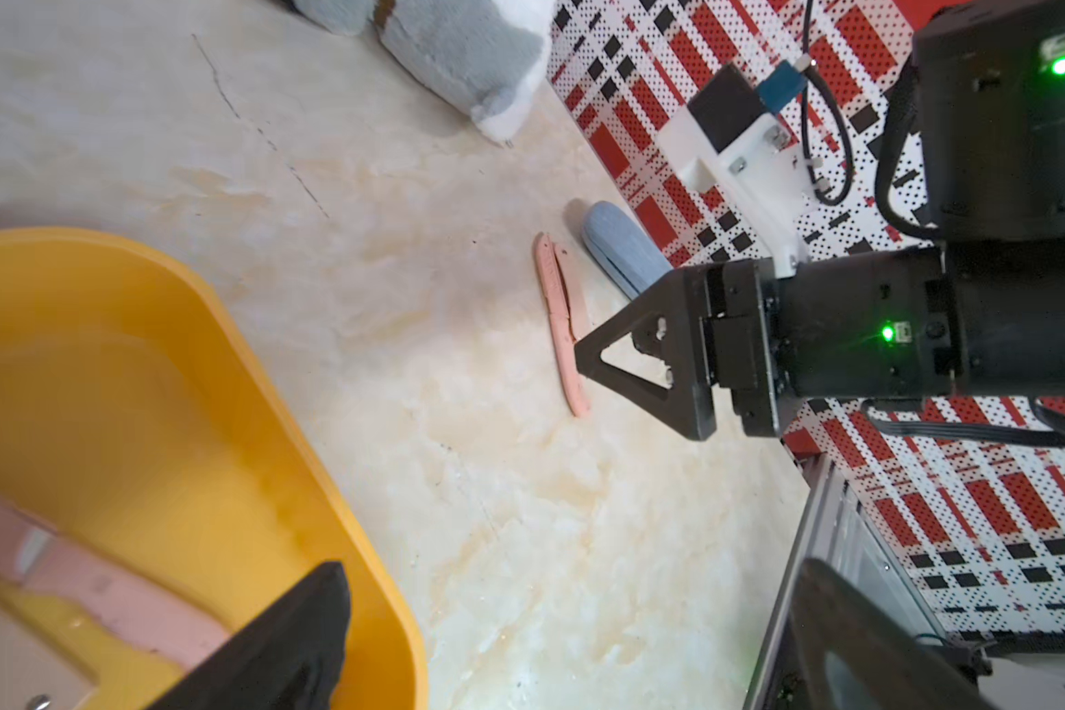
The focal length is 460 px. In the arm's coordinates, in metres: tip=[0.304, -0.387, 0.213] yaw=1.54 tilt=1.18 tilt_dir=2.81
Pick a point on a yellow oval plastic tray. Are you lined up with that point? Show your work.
Yellow oval plastic tray: pixel (88, 391)
Where the gripper would land if lowered straight down: (329, 634)
Gap right in the picture: about -0.128 m
Gap up in the picture: about 0.083 m
Picture right, in the arm's axes = (cos(yaw), sin(yaw)) = (cos(1.54), sin(1.54)) = (0.031, 1.000)
Picture up, in the arm's axes = (-sin(yaw), cos(yaw)) = (-1.000, 0.031)
Move = gap right * picture right + gap up * picture up = -0.128 * (0.031, 1.000) + 0.083 * (-1.000, 0.031) = (-0.087, -0.125) m
Goal = tip + move = (0.304, -0.387) + (-0.087, -0.125) = (0.217, -0.512) m
Distance to move = sqrt((-0.087)^2 + (-0.125)^2) = 0.152 m
Lined up (within 0.02 m)? 0.152 >= 0.02, so no
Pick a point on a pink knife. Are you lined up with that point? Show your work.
Pink knife: pixel (125, 597)
Where the gripper would land if lowered straight down: (329, 634)
Gap right in the picture: about -0.083 m
Gap up in the picture: about 0.009 m
Picture right, in the arm's axes = (cos(yaw), sin(yaw)) = (cos(1.54), sin(1.54)) = (0.031, 1.000)
Picture up, in the arm's axes = (-sin(yaw), cos(yaw)) = (-1.000, 0.031)
Move = gap right * picture right + gap up * picture up = -0.083 * (0.031, 1.000) + 0.009 * (-1.000, 0.031) = (-0.012, -0.083) m
Goal = tip + move = (0.304, -0.387) + (-0.012, -0.083) = (0.292, -0.470) m
Distance to move = sqrt((-0.012)^2 + (-0.083)^2) = 0.084 m
Lined up (within 0.02 m)? 0.084 >= 0.02, so no
